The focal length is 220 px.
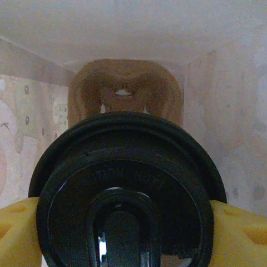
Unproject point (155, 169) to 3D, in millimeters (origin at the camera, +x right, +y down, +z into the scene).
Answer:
(7, 12, 75)

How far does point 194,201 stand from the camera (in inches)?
2.99

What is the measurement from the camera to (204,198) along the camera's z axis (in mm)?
77

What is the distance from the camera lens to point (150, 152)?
0.074 m

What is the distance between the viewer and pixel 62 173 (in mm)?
74

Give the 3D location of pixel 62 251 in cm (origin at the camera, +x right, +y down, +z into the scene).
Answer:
(-2.6, 4.3, 7.8)

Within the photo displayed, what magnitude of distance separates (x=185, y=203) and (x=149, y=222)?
0.014m

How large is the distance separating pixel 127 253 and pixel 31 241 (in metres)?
0.035

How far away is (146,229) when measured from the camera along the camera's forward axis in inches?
2.94

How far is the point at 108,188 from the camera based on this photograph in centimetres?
7.6

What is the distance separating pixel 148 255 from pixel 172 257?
10 mm

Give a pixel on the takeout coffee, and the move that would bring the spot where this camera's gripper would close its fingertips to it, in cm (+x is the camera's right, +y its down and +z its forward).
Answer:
[124, 167], offset (0.0, -2.2, -1.9)

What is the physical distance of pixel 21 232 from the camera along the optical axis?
6.8 centimetres

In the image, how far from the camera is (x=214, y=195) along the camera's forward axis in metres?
0.093

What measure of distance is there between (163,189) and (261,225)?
0.033 metres

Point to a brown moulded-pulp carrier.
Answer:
[124, 89]
